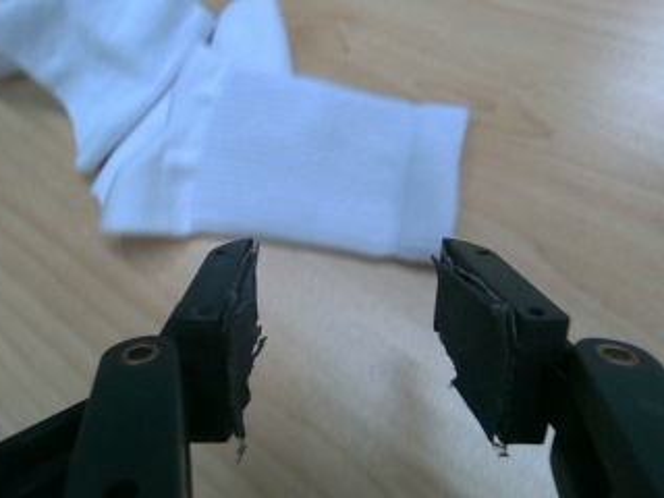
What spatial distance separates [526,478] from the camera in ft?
0.447

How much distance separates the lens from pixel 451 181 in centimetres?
18.2

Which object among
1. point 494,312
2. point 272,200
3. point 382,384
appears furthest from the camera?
point 272,200

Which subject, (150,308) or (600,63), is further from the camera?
(600,63)

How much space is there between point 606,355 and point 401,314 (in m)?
0.093

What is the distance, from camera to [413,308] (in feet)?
0.528

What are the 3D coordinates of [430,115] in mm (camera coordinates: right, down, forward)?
(42, -57, 195)

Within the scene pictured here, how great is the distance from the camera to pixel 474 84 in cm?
20.3

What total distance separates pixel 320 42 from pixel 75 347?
6.91 inches

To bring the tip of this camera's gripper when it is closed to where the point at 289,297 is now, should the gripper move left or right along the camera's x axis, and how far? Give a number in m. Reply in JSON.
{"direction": "left", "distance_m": 0.019}

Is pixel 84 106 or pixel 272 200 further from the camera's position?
pixel 84 106

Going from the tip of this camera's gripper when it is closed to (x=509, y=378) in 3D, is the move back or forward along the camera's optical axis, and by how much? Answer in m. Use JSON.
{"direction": "back", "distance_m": 0.038}

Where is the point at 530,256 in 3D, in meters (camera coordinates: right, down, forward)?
(0.071, 0.003, 0.167)

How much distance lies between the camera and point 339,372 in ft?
0.502

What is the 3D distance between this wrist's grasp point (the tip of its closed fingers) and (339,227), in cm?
6.5

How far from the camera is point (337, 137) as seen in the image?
190mm

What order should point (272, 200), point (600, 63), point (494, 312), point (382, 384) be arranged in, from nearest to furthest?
point (494, 312)
point (382, 384)
point (272, 200)
point (600, 63)

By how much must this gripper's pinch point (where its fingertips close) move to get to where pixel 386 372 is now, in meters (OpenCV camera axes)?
(0.015, 0.035, 0.039)

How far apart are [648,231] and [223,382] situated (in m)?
0.164

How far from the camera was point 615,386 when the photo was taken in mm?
63

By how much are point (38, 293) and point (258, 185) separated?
0.322 ft

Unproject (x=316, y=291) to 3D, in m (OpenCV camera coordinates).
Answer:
(-0.006, 0.016, 0.166)

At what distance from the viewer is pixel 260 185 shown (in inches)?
7.03

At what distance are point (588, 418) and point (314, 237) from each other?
0.122m

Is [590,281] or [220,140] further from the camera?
[220,140]

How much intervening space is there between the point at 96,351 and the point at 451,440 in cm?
12.7

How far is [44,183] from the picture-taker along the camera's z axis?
197mm
